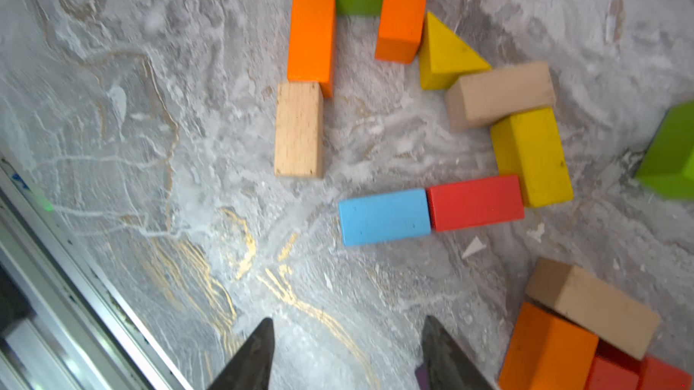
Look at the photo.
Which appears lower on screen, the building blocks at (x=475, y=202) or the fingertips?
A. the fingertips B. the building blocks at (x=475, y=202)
A.
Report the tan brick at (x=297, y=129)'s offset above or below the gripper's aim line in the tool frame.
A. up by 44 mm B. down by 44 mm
A.
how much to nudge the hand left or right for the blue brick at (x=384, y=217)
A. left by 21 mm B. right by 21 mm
B.
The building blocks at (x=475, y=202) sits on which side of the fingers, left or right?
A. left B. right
B.
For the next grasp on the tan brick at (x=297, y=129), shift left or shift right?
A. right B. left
B.
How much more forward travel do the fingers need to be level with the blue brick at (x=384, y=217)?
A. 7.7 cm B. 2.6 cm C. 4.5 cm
A.
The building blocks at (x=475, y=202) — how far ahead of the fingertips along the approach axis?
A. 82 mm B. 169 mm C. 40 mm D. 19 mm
A.
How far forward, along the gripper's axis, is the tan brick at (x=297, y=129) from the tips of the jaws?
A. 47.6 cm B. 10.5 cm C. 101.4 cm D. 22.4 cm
B.
